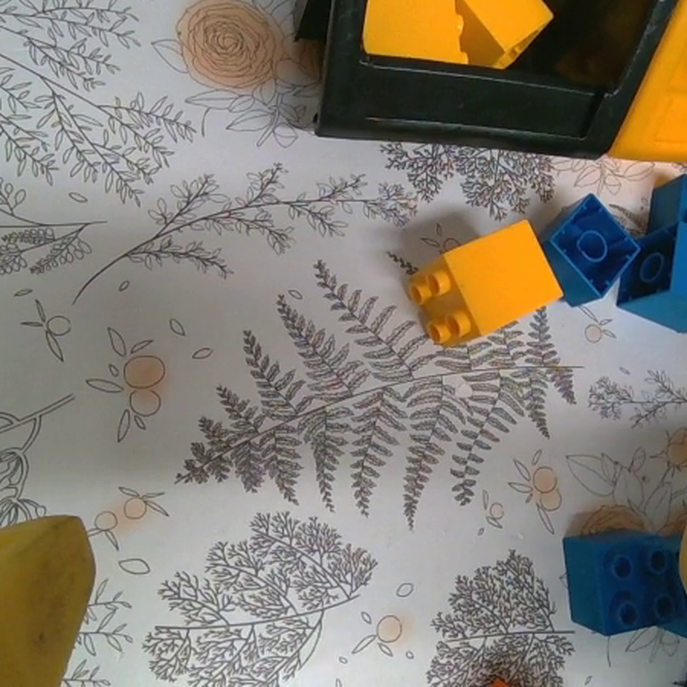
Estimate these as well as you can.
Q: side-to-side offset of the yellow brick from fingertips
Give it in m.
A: right: 0.036
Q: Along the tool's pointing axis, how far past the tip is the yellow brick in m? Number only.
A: 0.124
